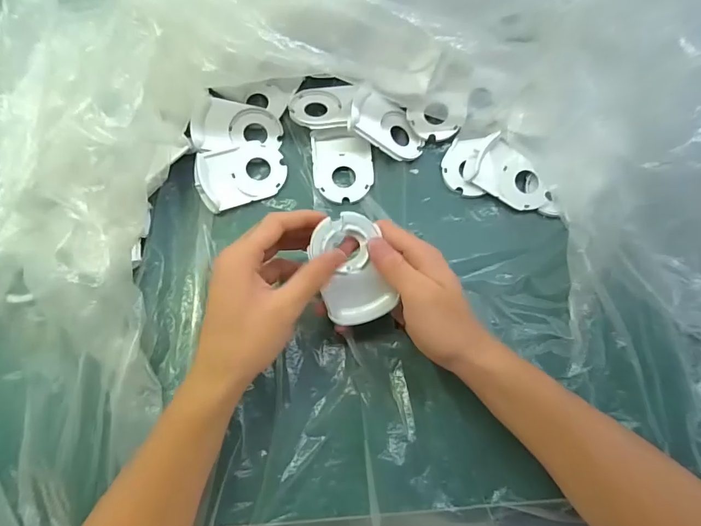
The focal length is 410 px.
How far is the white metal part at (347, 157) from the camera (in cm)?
39.5
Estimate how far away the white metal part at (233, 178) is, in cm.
38.4
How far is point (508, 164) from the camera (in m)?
0.38
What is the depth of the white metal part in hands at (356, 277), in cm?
31.3
